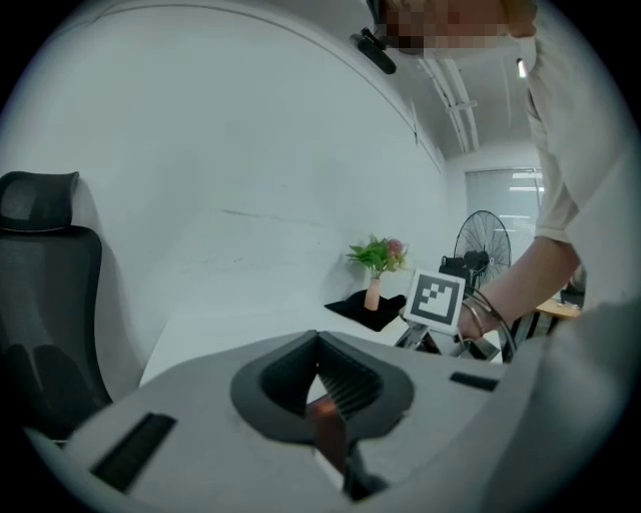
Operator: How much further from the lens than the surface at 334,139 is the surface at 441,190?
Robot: 0.984 metres
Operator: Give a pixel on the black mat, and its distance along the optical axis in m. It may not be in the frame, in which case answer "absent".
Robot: 361,311, 0.546 metres
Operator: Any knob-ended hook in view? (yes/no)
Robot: No
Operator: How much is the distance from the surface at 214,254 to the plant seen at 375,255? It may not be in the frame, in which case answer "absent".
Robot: 0.516 metres
